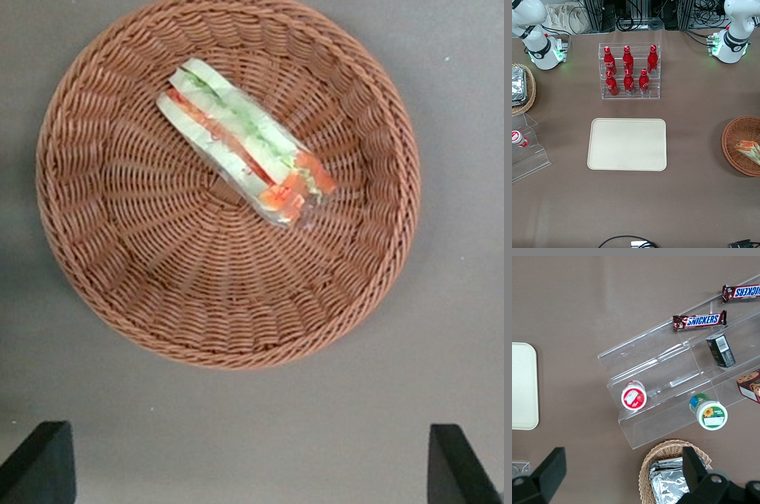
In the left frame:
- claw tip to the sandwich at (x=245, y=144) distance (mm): 261
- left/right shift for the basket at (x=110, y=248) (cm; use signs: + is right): -15
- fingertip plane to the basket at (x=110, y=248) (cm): 35
